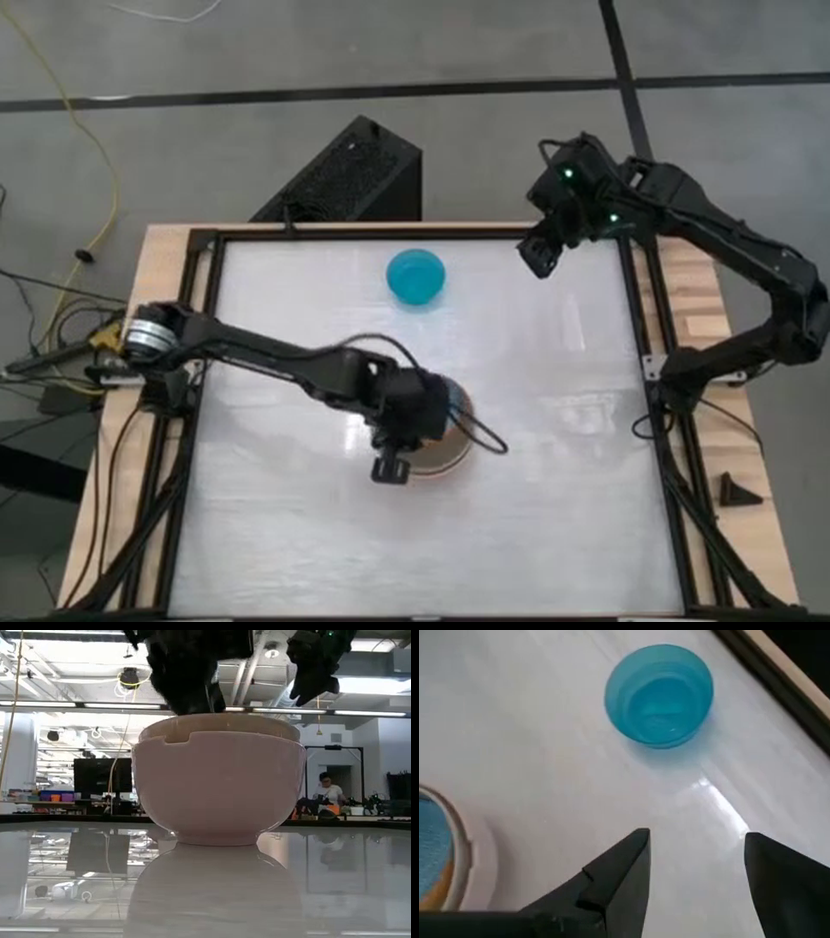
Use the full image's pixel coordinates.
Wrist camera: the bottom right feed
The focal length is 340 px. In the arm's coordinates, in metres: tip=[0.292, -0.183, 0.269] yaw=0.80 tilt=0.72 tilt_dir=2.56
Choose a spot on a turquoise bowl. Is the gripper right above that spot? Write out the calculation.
Turquoise bowl: pixel (660, 695)
Spot straight below the gripper: (717, 888)
Error right in the picture ~ -0.057 m
Error up in the picture ~ 0.221 m
Picture right, in the arm's axes = (cos(yaw), sin(yaw)) = (cos(0.80), sin(0.80)) = (0.697, 0.717)
Picture up, in the arm's axes = (-sin(yaw), cos(yaw)) = (-0.717, 0.697)
Move = error right * picture right + error up * picture up = -0.057 * (0.697, 0.717) + 0.221 * (-0.717, 0.697) = (-0.198, 0.113) m
New position = tip + move = (0.292, -0.183) + (-0.198, 0.113) = (0.094, -0.070) m
Distance to move = sqrt((-0.198)**2 + 0.113**2) = 0.228 m
Lined up (within 0.02 m)? 0.228 >= 0.02, so no
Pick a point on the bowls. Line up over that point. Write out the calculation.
Bowls: pixel (435, 893)
Spot straight below the gripper: (717, 888)
Error right in the picture ~ -0.239 m
Error up in the picture ~ -0.009 m
Picture right, in the arm's axes = (cos(yaw), sin(yaw)) = (cos(0.80), sin(0.80)) = (0.697, 0.717)
Picture up, in the arm's axes = (-sin(yaw), cos(yaw)) = (-0.717, 0.697)
Move = error right * picture right + error up * picture up = -0.239 * (0.697, 0.717) + (-0.009) * (-0.717, 0.697) = (-0.160, -0.178) m
New position = tip + move = (0.292, -0.183) + (-0.160, -0.178) = (0.132, -0.361) m
Distance to move = sqrt((-0.160)**2 + (-0.178)**2) = 0.239 m
Lined up to begin with (within 0.02 m)? 0.239 >= 0.02, so no
